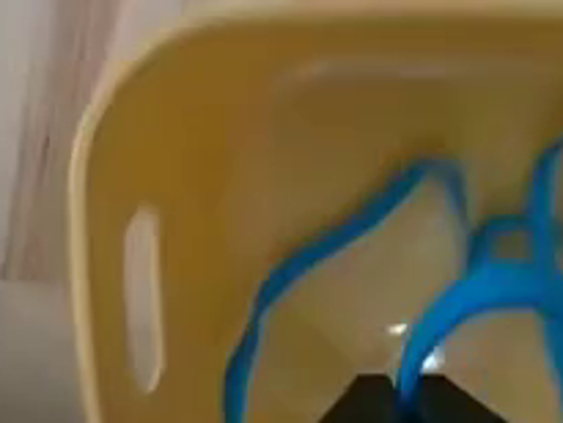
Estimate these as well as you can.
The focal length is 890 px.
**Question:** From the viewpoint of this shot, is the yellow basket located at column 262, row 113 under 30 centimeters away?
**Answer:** yes

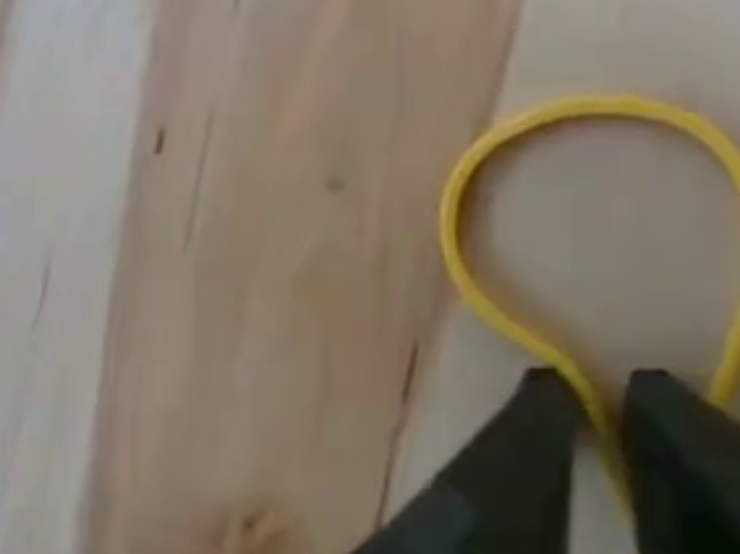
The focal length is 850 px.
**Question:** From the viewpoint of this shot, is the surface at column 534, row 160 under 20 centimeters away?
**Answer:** yes

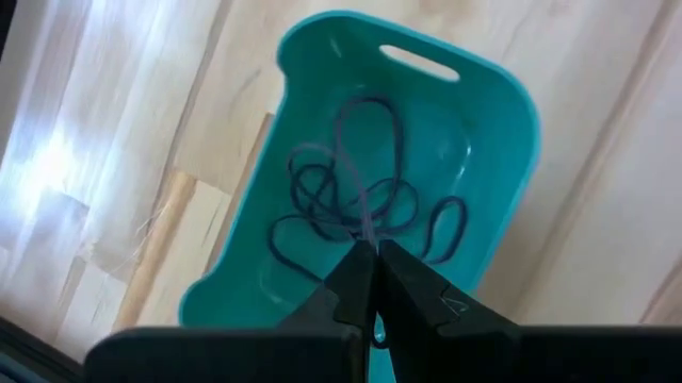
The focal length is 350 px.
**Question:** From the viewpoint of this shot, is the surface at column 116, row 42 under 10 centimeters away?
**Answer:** no

